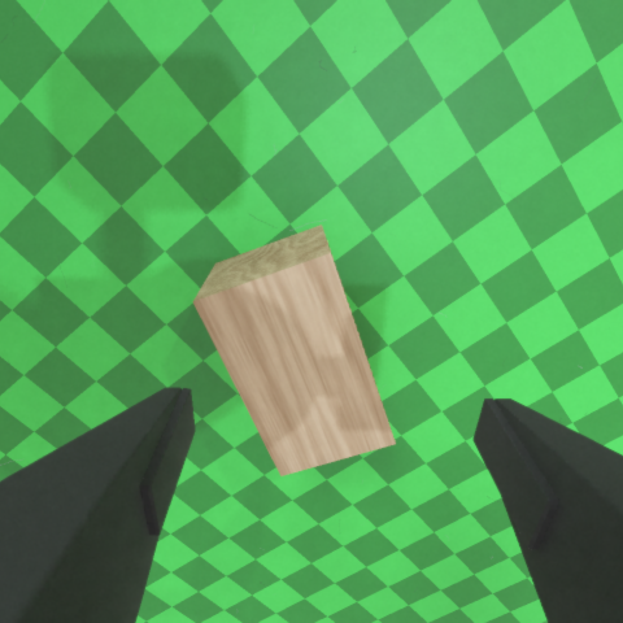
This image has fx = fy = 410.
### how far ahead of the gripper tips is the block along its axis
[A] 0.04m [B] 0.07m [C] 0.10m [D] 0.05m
D

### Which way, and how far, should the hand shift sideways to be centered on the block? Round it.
left 0.01m

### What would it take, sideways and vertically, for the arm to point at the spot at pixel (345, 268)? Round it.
right 0.01m and up 0.00m

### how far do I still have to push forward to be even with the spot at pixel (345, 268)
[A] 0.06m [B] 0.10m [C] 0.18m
B

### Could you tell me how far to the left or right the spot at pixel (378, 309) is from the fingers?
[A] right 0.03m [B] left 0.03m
A

